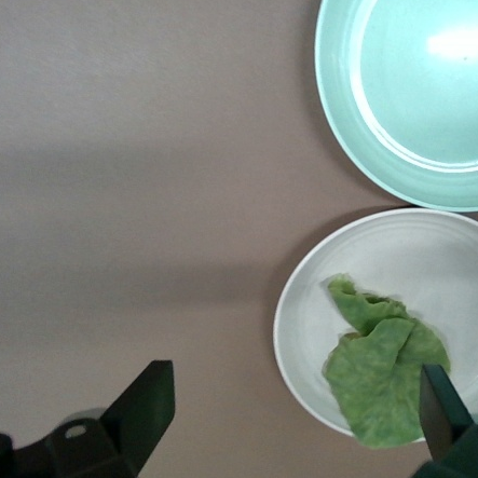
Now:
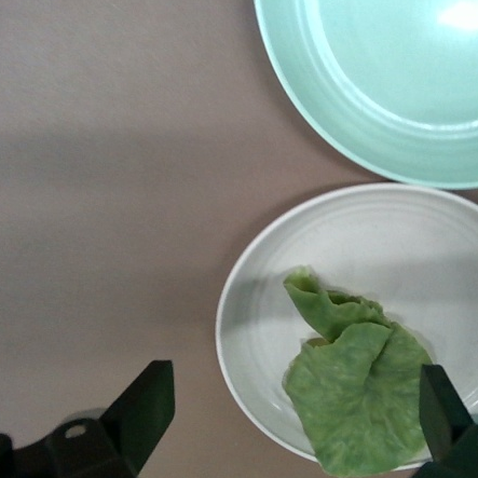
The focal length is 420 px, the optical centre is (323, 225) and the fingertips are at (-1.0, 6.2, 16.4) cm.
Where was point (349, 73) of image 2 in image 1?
[382, 123]
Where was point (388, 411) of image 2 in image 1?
[410, 393]
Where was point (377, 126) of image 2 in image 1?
[403, 163]
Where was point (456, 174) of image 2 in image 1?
[465, 200]
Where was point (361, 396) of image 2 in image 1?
[389, 380]
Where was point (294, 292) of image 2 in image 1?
[336, 295]
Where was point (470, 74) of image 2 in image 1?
[475, 124]
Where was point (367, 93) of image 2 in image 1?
[395, 138]
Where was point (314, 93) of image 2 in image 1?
[356, 139]
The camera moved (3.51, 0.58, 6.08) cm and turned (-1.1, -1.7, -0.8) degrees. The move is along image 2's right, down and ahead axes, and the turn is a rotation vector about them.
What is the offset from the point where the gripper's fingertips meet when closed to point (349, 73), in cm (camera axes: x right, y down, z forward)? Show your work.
Match in image 1: (382, 123)
Lens distortion: small
With the camera's turn undone = (382, 123) rotated by (1.1, 1.7, 0.8) degrees = (397, 115)
Shift in x = 397 - 349 = 48 px
Pixels from centre = 397 - 323 = 74 px
Depth = (focal length * move right - pixels from centre * move ahead) / shift = (420 * 3.51 - 74 * 6.08) / 48 = (1474.2 - 449.92) / 48 = 1024.28 / 48 = 21.3 cm
Right of the camera = (x - centre x) * depth / focal length = (349 - 323) * 21.3 / 420 = 1.3 cm
Down from the camera = (y - centre y) * depth / focal length = (73 - 225) * 21.3 / 420 = -7.7 cm
Offset = (right, down, depth) - fingertips = (1.3, -7.7, 21.3) - (-1.0, 6.2, 16.4) = (2.3, -13.9, 4.9) cm
Between the fingers? no
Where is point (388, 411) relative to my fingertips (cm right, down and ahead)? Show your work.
Match in image 1: (410, 393)
Lens distortion: small
With the camera's turn undone = (410, 393) rotated by (1.1, 1.7, 0.8) degrees = (420, 386)
Shift in x = 420 - 388 = 32 px
Pixels from centre = 420 - 323 = 97 px
Depth = (focal length * move right - pixels from centre * move ahead) / shift = (420 * 3.51 - 97 * 6.08) / 32 = (1474.2 - 589.76) / 32 = 884.44 / 32 = 27.6 cm
Right of the camera = (x - centre x) * depth / focal length = (388 - 323) * 27.6 / 420 = 4.3 cm
Down from the camera = (y - centre y) * depth / focal length = (411 - 225) * 27.6 / 420 = 12.2 cm
Offset = (right, down, depth) - fingertips = (4.3, 12.2, 27.6) - (-1.0, 6.2, 16.4) = (5.3, 6.0, 11.2) cm
Between the fingers? no
